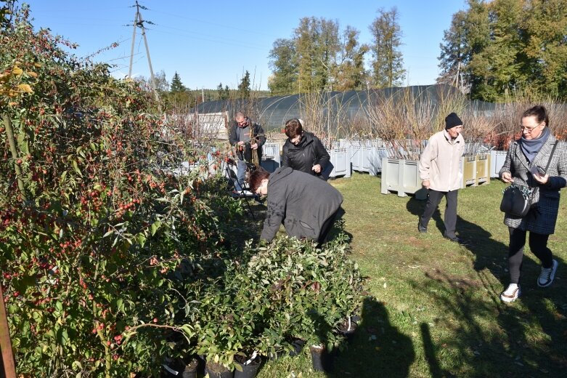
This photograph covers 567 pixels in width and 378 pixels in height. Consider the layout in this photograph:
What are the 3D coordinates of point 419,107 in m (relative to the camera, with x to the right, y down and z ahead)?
(3.52, -2.12, 11.46)

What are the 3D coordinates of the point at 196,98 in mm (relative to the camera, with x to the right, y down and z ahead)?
(-2529, -2624, 12844)

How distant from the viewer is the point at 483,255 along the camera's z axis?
5449 mm

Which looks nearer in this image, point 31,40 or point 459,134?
point 31,40

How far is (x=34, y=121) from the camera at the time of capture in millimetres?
2471

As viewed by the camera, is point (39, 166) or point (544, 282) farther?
point (544, 282)

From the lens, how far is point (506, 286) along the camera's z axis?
4.48m

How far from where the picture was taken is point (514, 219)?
3.90 m

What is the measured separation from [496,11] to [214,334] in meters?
37.2

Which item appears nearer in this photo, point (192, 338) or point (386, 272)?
point (192, 338)

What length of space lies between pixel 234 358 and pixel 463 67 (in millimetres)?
39324

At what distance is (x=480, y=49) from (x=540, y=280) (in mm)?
36195

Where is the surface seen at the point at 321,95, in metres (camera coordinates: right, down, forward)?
(1.21, -2.93, 13.88)

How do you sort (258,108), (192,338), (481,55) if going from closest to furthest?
1. (192,338)
2. (258,108)
3. (481,55)

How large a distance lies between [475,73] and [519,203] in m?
32.3

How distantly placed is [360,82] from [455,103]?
2143 cm

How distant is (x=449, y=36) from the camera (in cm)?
3934

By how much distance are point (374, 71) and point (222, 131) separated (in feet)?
77.0

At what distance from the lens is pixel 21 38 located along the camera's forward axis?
3.16 metres

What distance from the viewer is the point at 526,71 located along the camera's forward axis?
100 feet

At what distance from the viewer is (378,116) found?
1160 cm

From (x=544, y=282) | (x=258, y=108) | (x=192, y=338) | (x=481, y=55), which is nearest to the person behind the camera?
(x=192, y=338)

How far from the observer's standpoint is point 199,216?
3.26m
